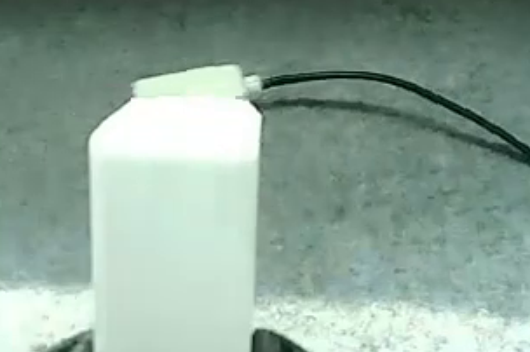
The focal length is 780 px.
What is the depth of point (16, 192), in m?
0.376
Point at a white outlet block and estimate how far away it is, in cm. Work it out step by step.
Position in the image: (175, 286)
Edge pixels: (91, 276), (255, 276)
Size in pixels = 255 - 91 = 164 px
Physical size ≈ 2.2 cm
Depth = focal length * physical size / size in pixels = 780 * 2.2 / 164 = 10.5 cm
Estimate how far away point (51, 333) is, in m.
0.351
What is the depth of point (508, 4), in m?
0.369
